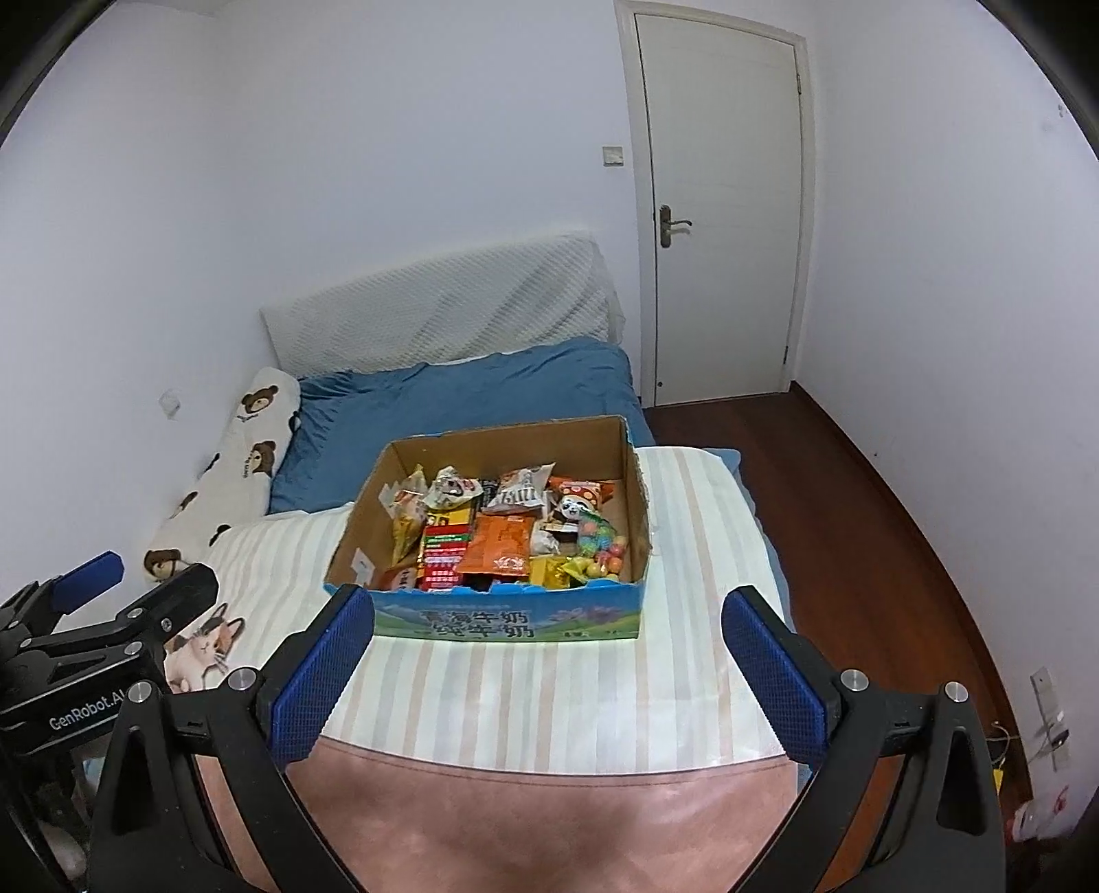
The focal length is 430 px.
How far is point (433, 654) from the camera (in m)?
0.433
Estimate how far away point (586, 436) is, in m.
0.542
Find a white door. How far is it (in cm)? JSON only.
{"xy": [722, 220], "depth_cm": 150.6}
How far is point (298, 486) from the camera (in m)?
1.221
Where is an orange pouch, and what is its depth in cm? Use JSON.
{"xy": [499, 547], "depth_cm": 45.5}
